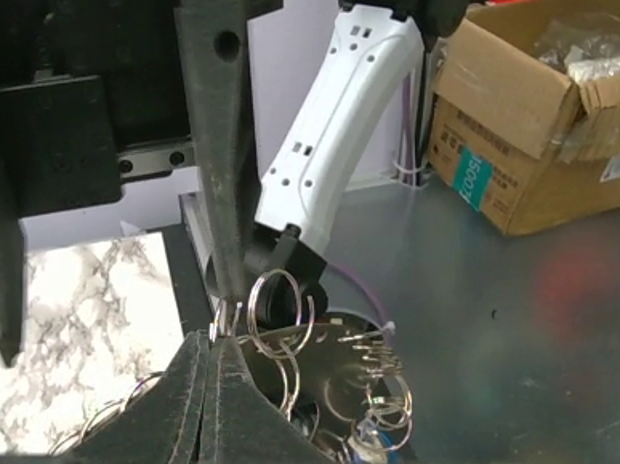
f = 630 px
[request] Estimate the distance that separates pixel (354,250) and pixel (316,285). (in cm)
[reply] 24.2 cm.
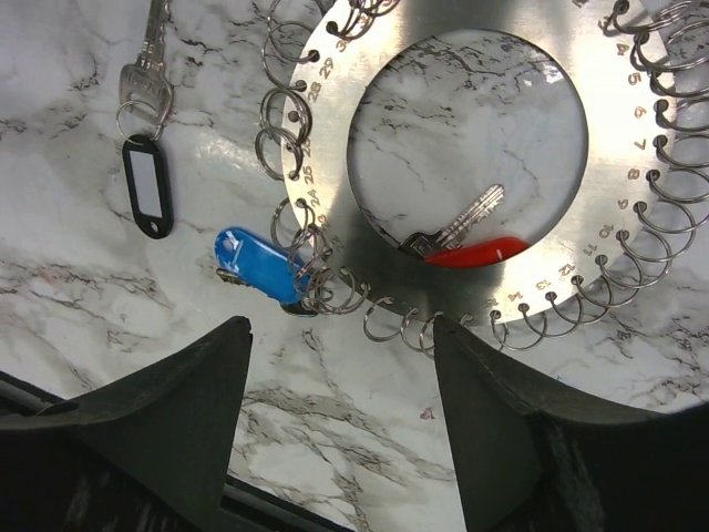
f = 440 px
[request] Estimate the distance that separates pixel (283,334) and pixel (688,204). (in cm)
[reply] 17.7 cm.
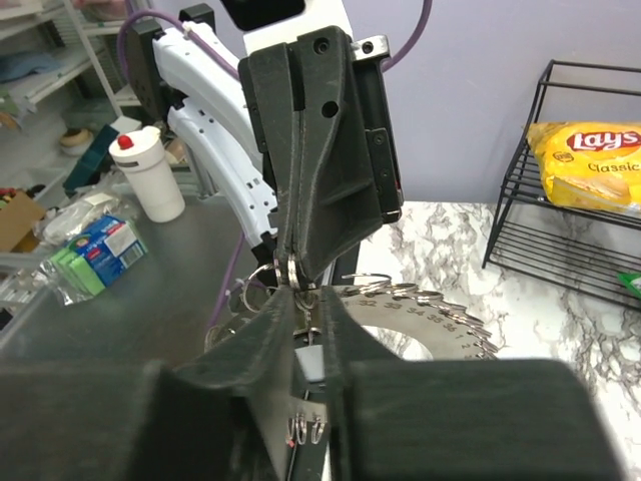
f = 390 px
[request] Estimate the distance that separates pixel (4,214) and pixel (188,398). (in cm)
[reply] 209.0 cm.
